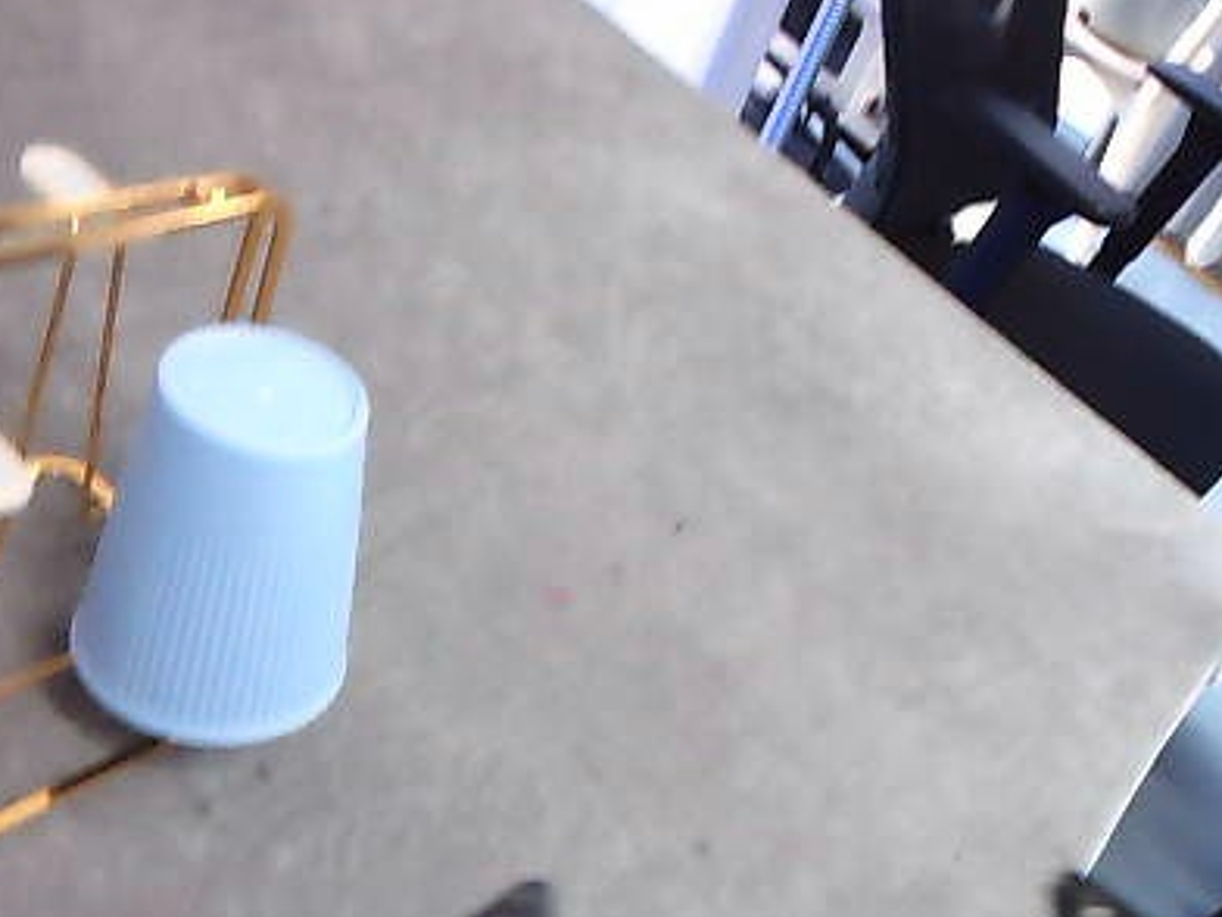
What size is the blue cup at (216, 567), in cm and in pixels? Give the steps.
Actual size ~ 13.5 cm
Endpoints: (198, 745), (242, 326)
Size in pixels = sqrt((242 - 198)**2 + (745 - 326)**2) = 421 px
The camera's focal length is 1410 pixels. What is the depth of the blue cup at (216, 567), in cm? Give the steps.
Distance from the camera = focal length * actual size / size in pixels = 1410 * 13.5 / 421 = 45.2 cm
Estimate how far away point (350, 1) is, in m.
0.869
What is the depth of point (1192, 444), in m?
1.716
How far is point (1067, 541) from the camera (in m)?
0.837
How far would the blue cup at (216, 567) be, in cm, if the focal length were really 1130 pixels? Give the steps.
Distance from the camera = focal length * actual size / size in pixels = 1130 * 13.5 / 421 = 36.2 cm
